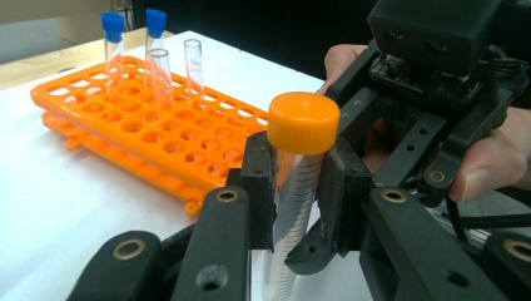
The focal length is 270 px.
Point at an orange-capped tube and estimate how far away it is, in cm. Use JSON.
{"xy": [303, 123], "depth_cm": 8.0}
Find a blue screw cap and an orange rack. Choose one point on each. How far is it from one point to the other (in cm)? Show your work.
Blue screw cap: pixel (113, 21), depth ~ 21.5 cm
Orange rack: pixel (175, 144), depth ~ 23.4 cm
Gap across the image ~ 10.7 cm
Depth gap = 23.4 - 21.5 = 1.9 cm
Straight-line distance = sqrt(gap across the image**2 + depth gap**2) = sqrt(10.7**2 + 1.9**2) = 10.9 cm
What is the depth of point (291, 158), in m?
0.087
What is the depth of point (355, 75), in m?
0.149
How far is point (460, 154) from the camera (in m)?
0.108
